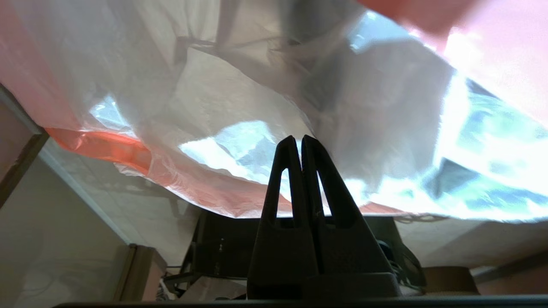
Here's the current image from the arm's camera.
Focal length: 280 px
pixel 171,235 depth from viewpoint (millimetres): 875
pixel 154,259 camera depth (millimetres): 977
pixel 489,253 depth estimate (millimetres): 991
